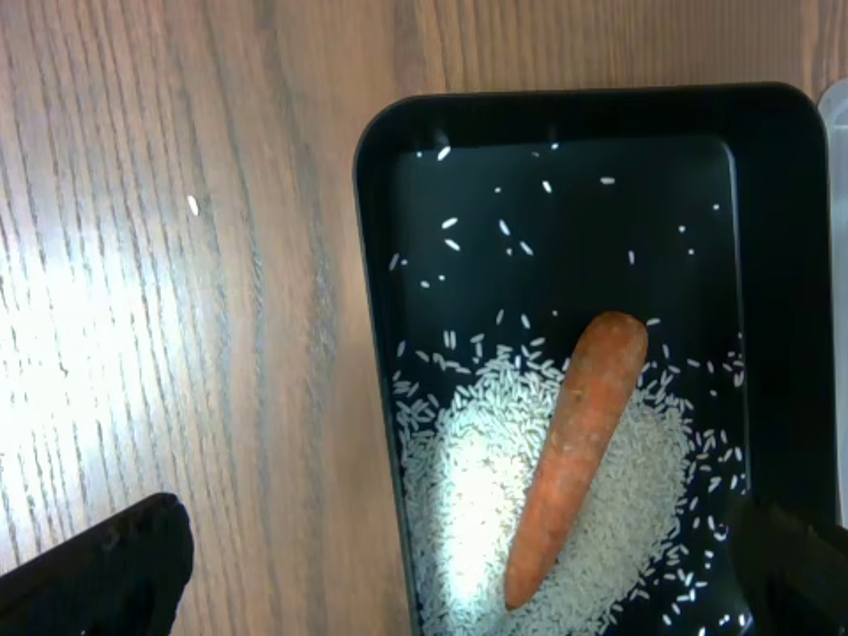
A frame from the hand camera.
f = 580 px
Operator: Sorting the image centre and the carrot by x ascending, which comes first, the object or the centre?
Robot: The centre.
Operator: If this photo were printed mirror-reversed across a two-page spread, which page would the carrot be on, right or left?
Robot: Left.
